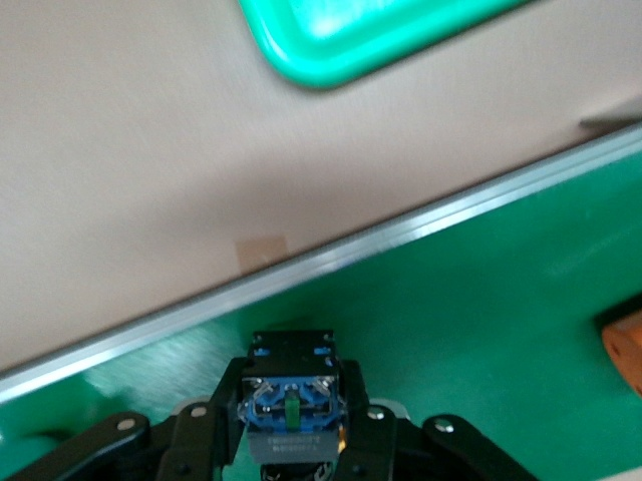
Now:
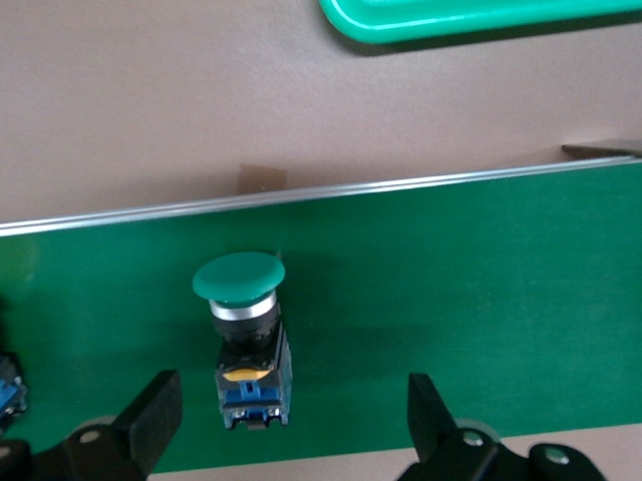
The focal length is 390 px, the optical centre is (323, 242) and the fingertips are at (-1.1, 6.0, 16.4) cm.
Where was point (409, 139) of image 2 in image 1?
[404, 163]
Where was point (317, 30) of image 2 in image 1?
[273, 84]
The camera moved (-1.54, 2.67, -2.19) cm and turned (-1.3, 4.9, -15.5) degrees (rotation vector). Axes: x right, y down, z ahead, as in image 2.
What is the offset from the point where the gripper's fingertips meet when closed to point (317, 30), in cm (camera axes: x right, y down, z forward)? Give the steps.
In image 1: (273, 84)
Lens distortion: small
Corrected for the turn = (273, 84) rotated by (1.3, -4.9, 15.5) degrees = (285, 60)
Disparity in x = 285 − 317 = -32 px
Pixels from centre = 285 − 323 = -38 px
Depth = (focal length × move right − pixels from centre × move ahead) / disparity = (390 × (-1.54) − (-38) × (-2.19)) / (-32) = (-600.6 − 83.22) / (-32) = -683.82 / (-32) = 21.4 cm
Right of the camera ≈ -0.3 cm
Down from the camera ≈ -11.8 cm
From the fingertips = (right, down, depth) − fingertips = (-0.3, -11.8, 21.4) − (-1.1, 6.0, 16.4) = (0.8, -17.8, 5.0) cm
Would closing now pinch that exact spot? no
